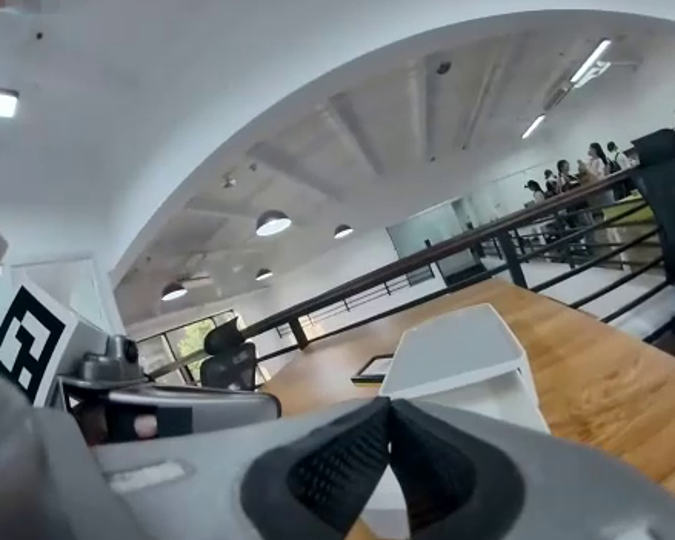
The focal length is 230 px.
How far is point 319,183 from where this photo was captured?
5.22 meters

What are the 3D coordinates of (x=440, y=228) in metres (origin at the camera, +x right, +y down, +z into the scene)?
(2.697, -1.144, 5.728)

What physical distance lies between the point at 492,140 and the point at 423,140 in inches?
86.89

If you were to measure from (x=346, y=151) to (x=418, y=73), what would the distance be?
6.479ft

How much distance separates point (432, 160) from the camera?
539.6cm

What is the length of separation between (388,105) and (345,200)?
2848mm

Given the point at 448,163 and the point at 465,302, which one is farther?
the point at 448,163

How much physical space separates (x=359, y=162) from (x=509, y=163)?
3980 mm

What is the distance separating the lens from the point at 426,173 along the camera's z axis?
549.1cm

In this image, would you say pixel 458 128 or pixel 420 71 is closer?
pixel 420 71

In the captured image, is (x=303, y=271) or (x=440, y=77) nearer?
(x=440, y=77)

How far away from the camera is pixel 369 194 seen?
5.89 metres

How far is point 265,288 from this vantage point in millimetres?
7148

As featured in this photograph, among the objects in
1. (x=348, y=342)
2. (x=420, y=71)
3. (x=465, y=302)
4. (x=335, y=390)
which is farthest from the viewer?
(x=420, y=71)

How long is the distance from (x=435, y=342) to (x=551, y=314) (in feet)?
0.92

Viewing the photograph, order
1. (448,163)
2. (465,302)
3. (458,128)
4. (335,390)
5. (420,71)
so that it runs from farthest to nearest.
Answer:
(448,163), (458,128), (420,71), (465,302), (335,390)

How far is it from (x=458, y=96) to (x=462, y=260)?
3932 mm

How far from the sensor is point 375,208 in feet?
19.67

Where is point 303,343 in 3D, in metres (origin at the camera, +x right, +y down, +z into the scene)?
(-0.213, 0.443, 1.384)

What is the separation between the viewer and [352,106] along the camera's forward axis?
3315 mm

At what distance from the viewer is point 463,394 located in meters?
0.24

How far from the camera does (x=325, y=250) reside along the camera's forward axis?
6.72m

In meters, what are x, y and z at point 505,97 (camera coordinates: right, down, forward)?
(3.176, -3.622, 3.363)
